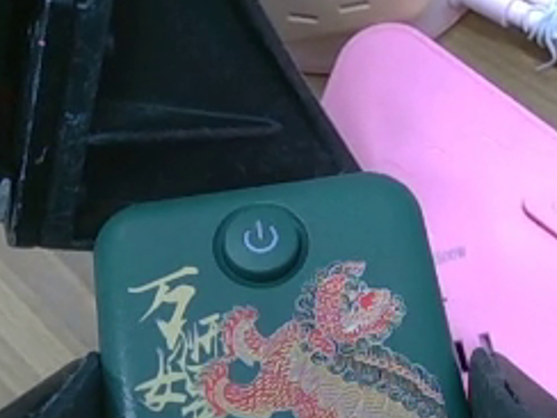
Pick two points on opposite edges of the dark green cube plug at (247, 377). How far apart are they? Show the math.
Physical span ~ 5.4 cm
Endpoints: (108, 398), (451, 348)
Span in the image = sqrt((451 - 108)**2 + (398 - 348)**2) = 347 px
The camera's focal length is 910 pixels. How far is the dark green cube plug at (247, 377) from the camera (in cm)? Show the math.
Distance from the camera = focal length * physical span / span in the image = 910 * 5.4 / 347 = 14.2 cm
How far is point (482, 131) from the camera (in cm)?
22.1
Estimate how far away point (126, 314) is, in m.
0.143
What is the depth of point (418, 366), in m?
0.141
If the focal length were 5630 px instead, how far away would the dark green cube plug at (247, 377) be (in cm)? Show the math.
Distance from the camera = focal length * physical span / span in the image = 5630 * 5.4 / 347 = 87.6 cm
